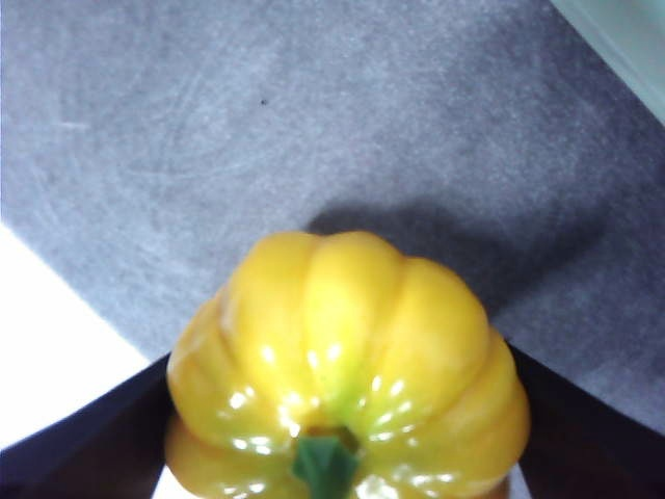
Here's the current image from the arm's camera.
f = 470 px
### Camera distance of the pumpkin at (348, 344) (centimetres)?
8.2

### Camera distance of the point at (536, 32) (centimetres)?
11.3

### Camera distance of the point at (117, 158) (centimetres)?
13.8

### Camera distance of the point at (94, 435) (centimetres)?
8.1

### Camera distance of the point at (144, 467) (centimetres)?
9.8

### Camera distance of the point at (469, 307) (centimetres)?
9.1

